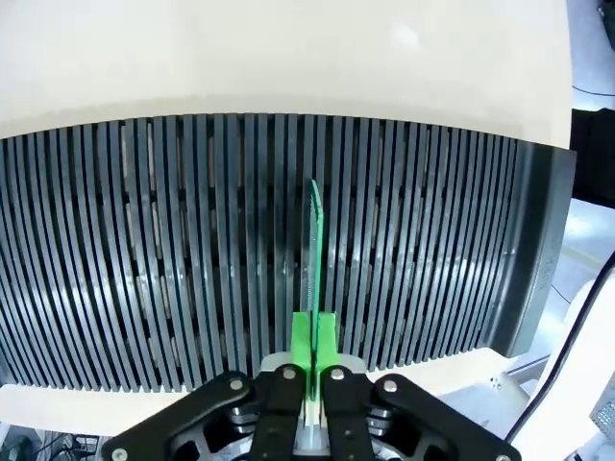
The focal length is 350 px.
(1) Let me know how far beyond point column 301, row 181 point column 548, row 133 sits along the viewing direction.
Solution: ~51 mm
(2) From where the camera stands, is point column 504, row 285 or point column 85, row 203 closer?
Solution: point column 85, row 203
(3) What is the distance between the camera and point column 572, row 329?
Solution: ~349 mm
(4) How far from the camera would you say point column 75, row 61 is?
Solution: ~151 mm
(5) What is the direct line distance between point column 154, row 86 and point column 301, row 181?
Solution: ~102 mm
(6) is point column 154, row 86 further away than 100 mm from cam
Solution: yep
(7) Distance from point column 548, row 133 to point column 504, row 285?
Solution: ~142 mm
